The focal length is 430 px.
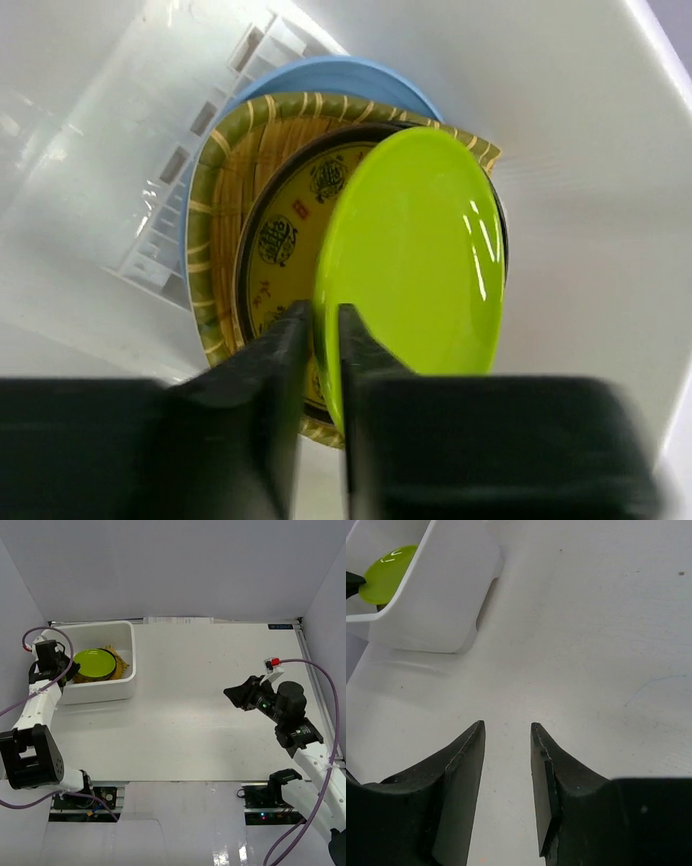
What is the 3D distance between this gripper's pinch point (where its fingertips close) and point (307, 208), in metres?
0.066

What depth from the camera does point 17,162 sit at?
0.208 metres

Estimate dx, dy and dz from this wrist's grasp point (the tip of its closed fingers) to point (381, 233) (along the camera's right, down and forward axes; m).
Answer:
(0.024, -0.030, 0.030)

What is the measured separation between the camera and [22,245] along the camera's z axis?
8.37 inches

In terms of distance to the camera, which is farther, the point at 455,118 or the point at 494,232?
the point at 455,118

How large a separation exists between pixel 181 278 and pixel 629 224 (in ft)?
0.932

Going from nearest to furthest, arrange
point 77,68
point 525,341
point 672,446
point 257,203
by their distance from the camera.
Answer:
point 257,203, point 77,68, point 672,446, point 525,341

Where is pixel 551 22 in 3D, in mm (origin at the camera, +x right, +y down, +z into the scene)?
(97, -110, 191)

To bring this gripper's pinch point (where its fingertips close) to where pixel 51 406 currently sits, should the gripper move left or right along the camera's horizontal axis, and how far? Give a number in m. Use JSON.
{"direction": "left", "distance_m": 0.018}

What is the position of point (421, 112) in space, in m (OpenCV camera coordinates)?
(0.050, -0.090, 0.254)

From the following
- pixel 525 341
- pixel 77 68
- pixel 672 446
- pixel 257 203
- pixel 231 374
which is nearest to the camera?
pixel 231 374

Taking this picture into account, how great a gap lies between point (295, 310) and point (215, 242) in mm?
86

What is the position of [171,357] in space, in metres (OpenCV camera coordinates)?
(-0.100, 0.056, 0.253)

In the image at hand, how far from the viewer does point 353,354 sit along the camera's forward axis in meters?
0.095

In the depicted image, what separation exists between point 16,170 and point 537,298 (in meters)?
0.330

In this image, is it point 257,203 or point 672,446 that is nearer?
point 257,203

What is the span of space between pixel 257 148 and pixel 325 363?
0.375ft

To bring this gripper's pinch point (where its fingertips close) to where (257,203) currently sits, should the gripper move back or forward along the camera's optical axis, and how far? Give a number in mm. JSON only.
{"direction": "forward", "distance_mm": 31}

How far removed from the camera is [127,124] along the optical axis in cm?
22.2

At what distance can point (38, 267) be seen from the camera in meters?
0.217

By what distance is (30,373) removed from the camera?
0.753ft

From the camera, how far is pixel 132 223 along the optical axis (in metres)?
0.231

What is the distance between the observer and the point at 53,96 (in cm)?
20.8

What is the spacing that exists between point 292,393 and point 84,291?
176 millimetres

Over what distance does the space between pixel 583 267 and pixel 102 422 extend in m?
0.322

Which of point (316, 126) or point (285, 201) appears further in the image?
point (316, 126)

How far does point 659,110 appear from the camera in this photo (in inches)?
8.20
